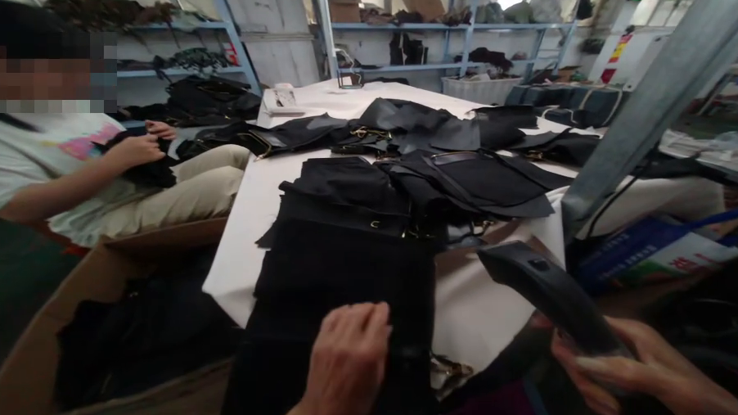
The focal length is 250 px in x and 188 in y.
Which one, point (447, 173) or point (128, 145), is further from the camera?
point (128, 145)

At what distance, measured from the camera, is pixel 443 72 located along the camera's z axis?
3717 millimetres

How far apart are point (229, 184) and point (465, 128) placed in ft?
2.650

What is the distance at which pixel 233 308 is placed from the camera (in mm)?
406

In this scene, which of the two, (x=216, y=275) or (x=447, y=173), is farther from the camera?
(x=447, y=173)

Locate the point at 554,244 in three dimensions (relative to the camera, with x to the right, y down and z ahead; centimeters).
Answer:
(32.6, 8.5, 42.3)

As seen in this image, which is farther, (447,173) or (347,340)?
(447,173)

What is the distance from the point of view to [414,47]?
10.211 feet

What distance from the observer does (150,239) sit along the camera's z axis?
86.3cm

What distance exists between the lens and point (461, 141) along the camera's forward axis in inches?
28.65

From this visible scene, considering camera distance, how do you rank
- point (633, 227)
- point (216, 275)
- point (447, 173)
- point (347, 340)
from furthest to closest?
point (633, 227) → point (447, 173) → point (216, 275) → point (347, 340)

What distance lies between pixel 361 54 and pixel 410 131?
3.666 m

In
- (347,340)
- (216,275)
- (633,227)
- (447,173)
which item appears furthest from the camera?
(633,227)

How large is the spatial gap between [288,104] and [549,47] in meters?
4.905

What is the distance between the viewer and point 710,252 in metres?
0.620

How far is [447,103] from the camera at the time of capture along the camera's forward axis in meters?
1.311

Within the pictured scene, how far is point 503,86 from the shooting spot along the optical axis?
9.506ft

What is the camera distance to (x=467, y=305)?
1.321 feet

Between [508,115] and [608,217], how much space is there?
2.142 ft

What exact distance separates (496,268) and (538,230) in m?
0.229

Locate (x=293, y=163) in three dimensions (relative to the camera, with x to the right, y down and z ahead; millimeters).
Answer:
(-224, -182, 783)

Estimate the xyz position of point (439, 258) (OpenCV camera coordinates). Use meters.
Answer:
(0.117, 0.107, 0.414)

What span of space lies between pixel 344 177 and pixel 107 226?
86.1 centimetres
